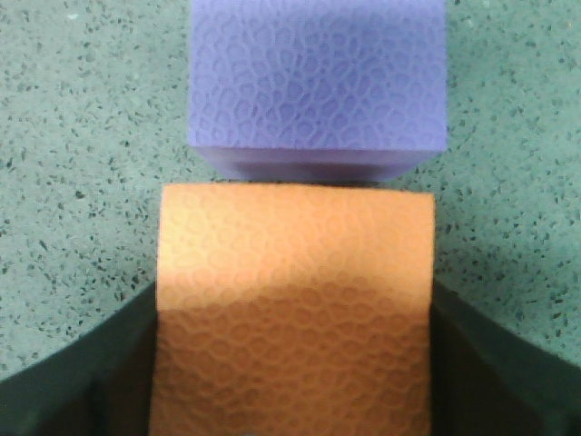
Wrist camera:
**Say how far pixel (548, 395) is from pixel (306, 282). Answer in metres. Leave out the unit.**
0.046

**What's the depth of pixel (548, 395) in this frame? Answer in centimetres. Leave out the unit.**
6.3

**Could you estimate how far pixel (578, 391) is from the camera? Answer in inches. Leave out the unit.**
2.5

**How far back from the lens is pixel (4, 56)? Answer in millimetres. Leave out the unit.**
167

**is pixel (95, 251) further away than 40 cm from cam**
no

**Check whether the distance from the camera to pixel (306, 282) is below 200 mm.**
yes

